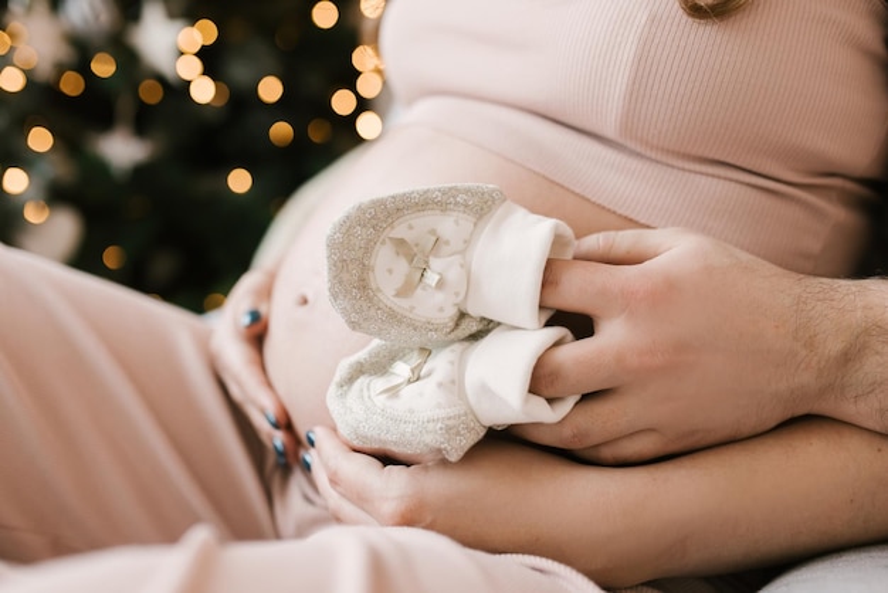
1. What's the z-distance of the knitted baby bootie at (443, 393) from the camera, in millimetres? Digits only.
548
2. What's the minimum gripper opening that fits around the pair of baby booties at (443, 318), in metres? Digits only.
0.109
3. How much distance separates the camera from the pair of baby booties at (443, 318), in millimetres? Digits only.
559
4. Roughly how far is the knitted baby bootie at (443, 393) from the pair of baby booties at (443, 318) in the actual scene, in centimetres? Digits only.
3.5
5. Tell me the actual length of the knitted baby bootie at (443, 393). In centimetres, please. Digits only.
11.2
